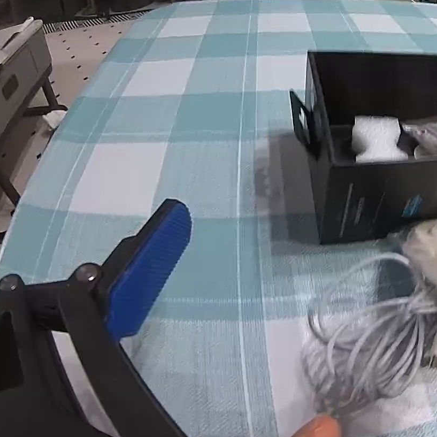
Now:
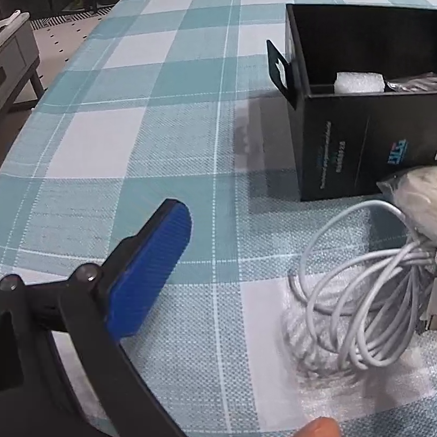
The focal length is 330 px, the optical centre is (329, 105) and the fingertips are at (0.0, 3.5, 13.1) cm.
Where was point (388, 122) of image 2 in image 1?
[405, 182]
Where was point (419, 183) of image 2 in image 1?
[426, 238]
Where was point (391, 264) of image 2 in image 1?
[402, 312]
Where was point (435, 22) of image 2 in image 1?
out of view
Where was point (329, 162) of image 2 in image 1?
[349, 215]
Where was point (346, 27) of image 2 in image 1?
[365, 71]
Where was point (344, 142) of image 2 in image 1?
[363, 198]
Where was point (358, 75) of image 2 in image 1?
[374, 119]
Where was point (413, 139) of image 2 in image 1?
[426, 195]
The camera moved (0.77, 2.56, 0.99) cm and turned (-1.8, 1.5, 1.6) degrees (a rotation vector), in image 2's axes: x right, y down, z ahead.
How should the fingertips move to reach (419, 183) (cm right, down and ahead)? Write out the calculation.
In image 1: (426, 238)
Lens distortion: too large to triangulate
Depth ≈ 14.7 cm
Right of the camera ≈ 4.2 cm
Down from the camera ≈ 3.6 cm
Offset = (right, down, depth) − fingertips = (4.2, 3.6, 14.7) − (0.0, 3.5, 13.1) = (4.2, 0.1, 1.6) cm
Between the fingers? maybe
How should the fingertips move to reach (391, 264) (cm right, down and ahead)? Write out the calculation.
In image 1: (402, 312)
Lens distortion: too large to triangulate
Depth ≈ 11.3 cm
Right of the camera ≈ 2.4 cm
Down from the camera ≈ 6.0 cm
Offset = (right, down, depth) − fingertips = (2.4, 6.0, 11.3) − (0.0, 3.5, 13.1) = (2.4, 2.5, -1.8) cm
Between the fingers? no
